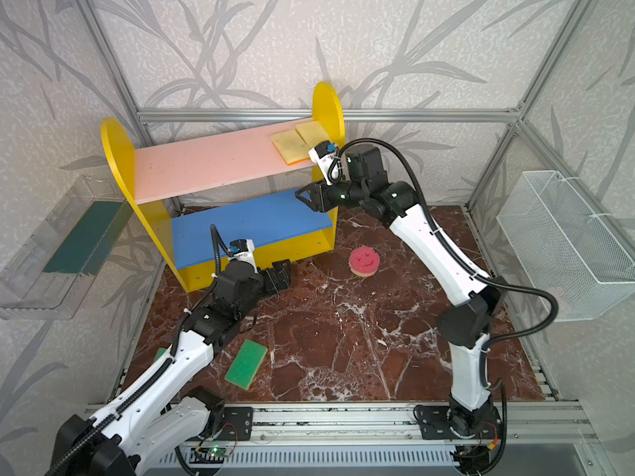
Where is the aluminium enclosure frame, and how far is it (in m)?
(189, 115), 0.954 m
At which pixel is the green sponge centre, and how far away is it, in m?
(241, 371), 0.819 m
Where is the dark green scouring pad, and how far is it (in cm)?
(95, 237), 65.2 cm
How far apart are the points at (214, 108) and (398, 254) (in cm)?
78.1
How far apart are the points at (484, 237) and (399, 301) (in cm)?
49.2
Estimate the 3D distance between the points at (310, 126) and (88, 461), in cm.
78.4
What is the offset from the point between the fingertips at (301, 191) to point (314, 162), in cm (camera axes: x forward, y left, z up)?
-7.9, -3.2, 5.4
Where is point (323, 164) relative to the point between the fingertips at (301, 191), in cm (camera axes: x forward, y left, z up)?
-8.5, -5.0, 5.0
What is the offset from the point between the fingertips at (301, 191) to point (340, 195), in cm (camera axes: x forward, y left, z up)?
-10.0, -8.7, -2.0
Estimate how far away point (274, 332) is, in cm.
90.5
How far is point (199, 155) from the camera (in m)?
0.789
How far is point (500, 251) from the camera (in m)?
1.118
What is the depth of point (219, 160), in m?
0.776
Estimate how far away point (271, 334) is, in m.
0.903
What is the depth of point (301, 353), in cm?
87.0
